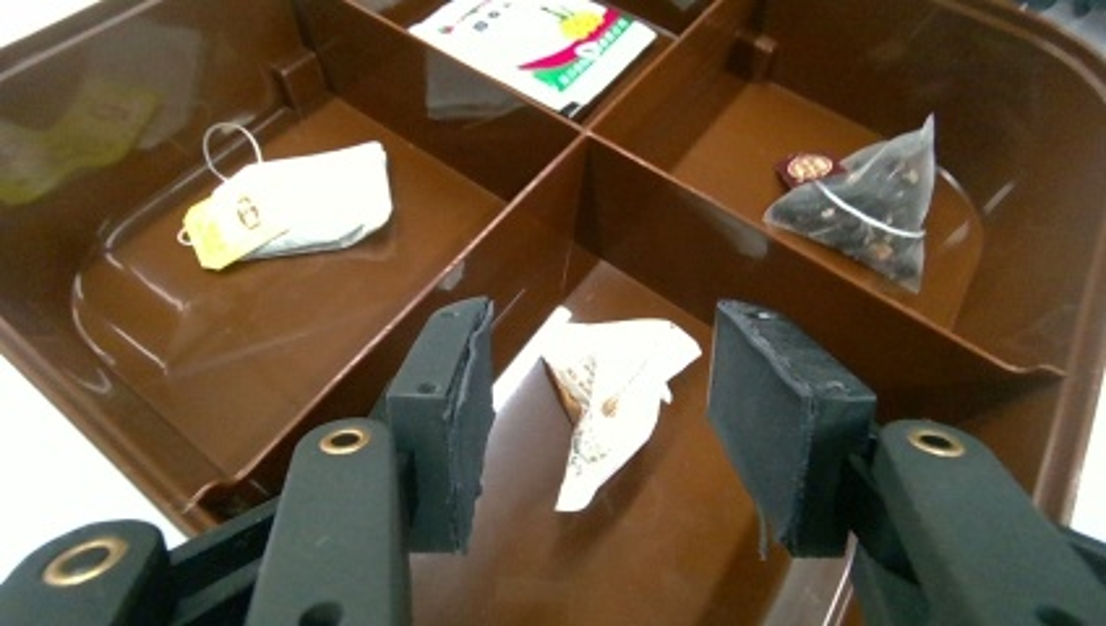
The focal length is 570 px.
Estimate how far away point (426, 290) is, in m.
0.127
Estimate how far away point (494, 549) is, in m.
0.148
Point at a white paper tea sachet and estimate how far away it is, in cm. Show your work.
Position in the image: (301, 204)
Endpoints: (187, 214), (388, 182)
Span in pixels = √((388 - 187)² + (214 - 182)²) = 204 px
Real span ≈ 6.5 cm
Depth = focal length × real span / span in pixels = 570 × 6.5 / 204 = 18.2 cm
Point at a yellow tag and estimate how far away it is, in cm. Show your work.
Position in the image: (228, 228)
Endpoints: (194, 245), (259, 207)
Span in pixels = √((259 - 194)² + (245 - 207)²) = 75 px
Real span ≈ 2.3 cm
Depth = focal length × real span / span in pixels = 570 × 2.3 / 75 = 17.5 cm
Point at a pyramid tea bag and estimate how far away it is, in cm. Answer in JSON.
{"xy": [859, 209], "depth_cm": 18.8}
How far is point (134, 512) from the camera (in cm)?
14.9
